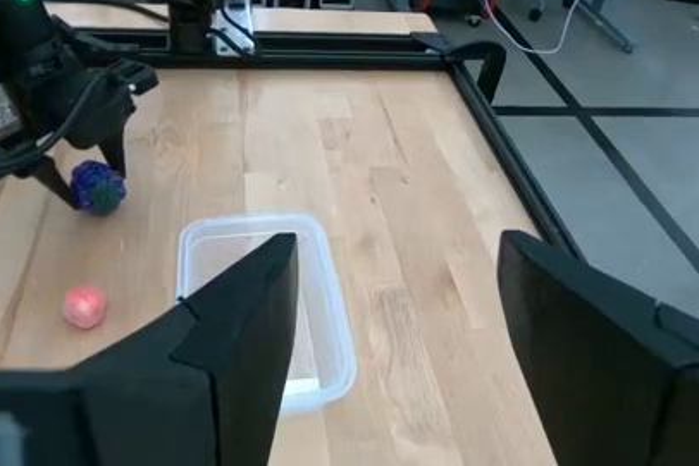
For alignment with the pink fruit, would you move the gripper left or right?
left
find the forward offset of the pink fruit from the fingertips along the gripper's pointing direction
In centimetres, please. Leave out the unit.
27.1
